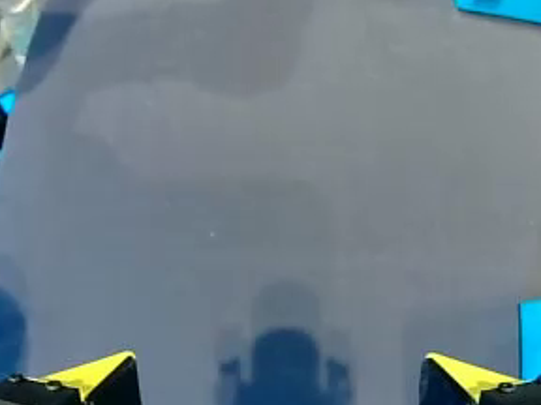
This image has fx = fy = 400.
I'd like the distance from the camera to the spot at pixel 224,169. Roughly is fine. Tell me briefly.
=> Estimated at 43 cm.
If you measured from the camera, how much farther would the spot at pixel 57,115 be than the spot at pixel 215,330? Roughly is fine. Tell me briefly.
=> That's about 8 cm.
What's the depth to the spot at pixel 233,355? Roughly is fine. Tell me briefly.
=> It's 38 cm away.
the depth at the spot at pixel 320,257? Roughly is fine. Tell me briefly.
=> Looks like 40 cm.
